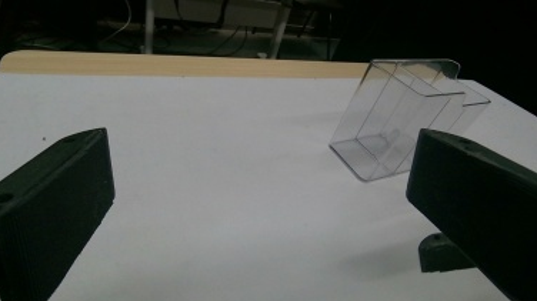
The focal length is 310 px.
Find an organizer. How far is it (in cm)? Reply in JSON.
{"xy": [394, 119], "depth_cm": 26.5}
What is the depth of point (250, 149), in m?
0.306
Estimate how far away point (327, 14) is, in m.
2.496
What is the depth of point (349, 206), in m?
0.274
